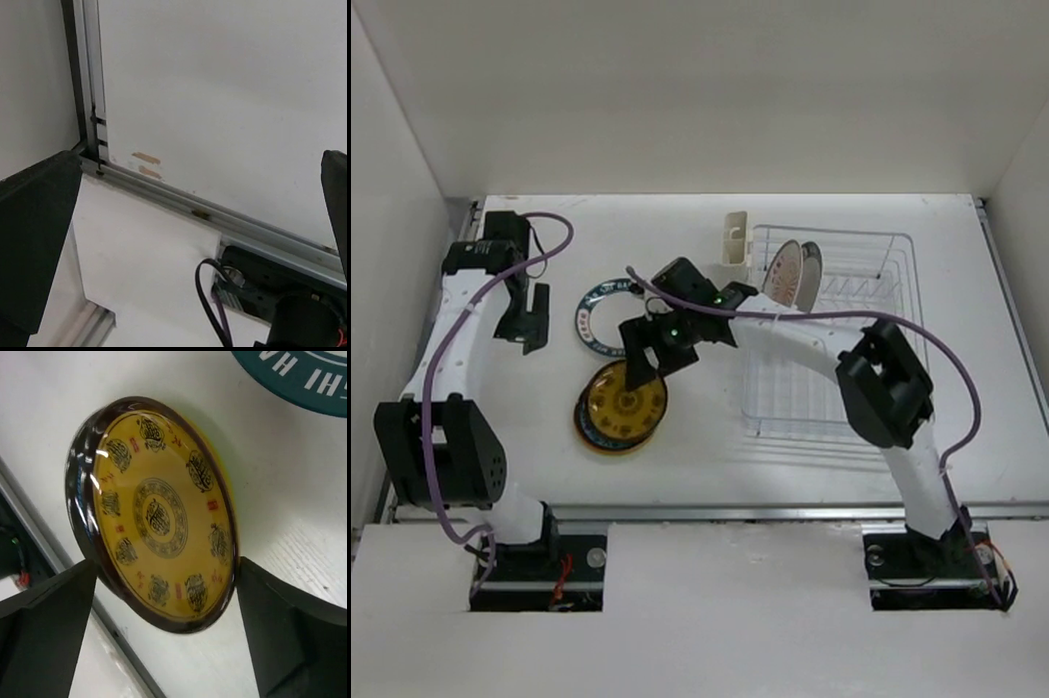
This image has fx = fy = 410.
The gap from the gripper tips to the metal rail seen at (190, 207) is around 28 cm.
